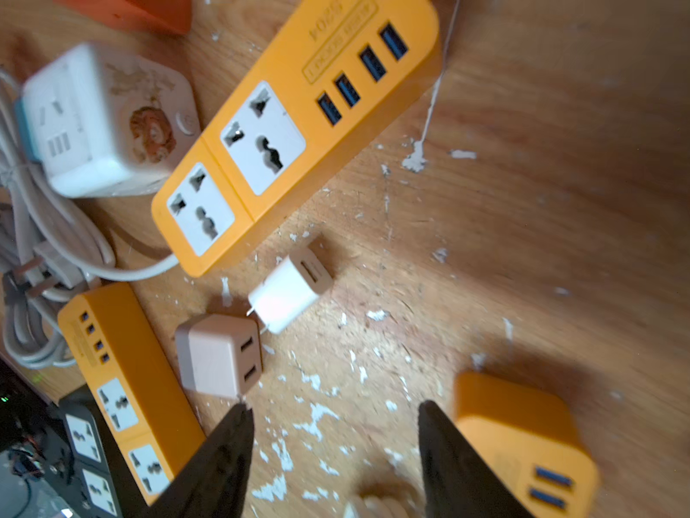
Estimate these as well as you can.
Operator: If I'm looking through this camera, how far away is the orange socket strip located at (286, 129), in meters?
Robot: 0.123 meters.
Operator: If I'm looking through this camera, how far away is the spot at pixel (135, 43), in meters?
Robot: 0.178 meters.
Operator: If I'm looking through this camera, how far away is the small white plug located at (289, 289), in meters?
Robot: 0.142 meters.
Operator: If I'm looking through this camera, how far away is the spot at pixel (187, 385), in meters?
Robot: 0.180 meters.
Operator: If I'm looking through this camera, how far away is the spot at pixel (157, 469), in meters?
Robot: 0.204 meters.
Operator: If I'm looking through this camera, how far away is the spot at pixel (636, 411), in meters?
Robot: 0.127 meters.
